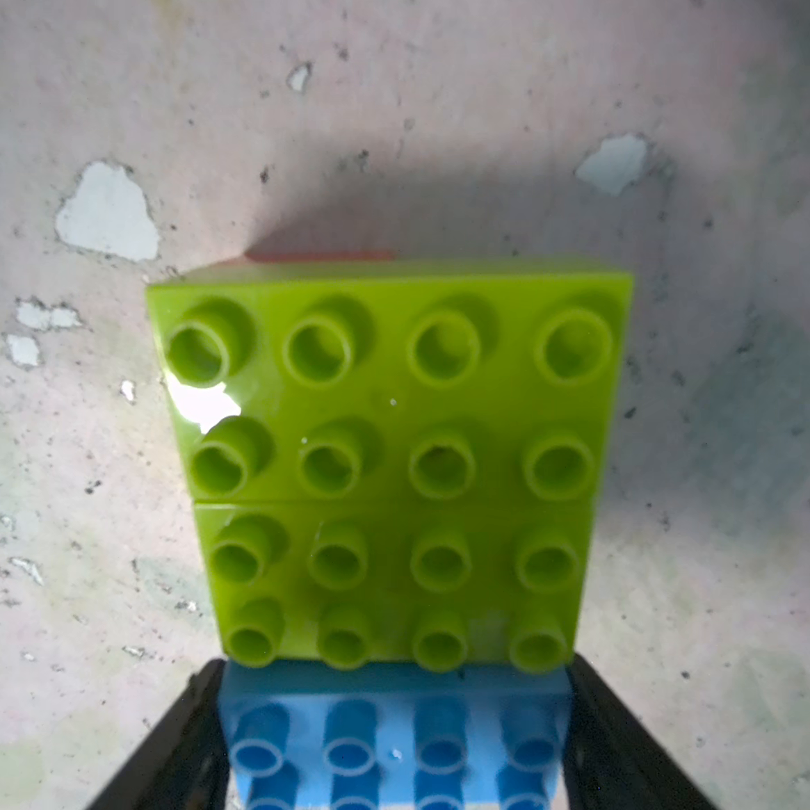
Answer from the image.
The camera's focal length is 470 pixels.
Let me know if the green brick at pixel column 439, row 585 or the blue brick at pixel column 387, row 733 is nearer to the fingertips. The blue brick.
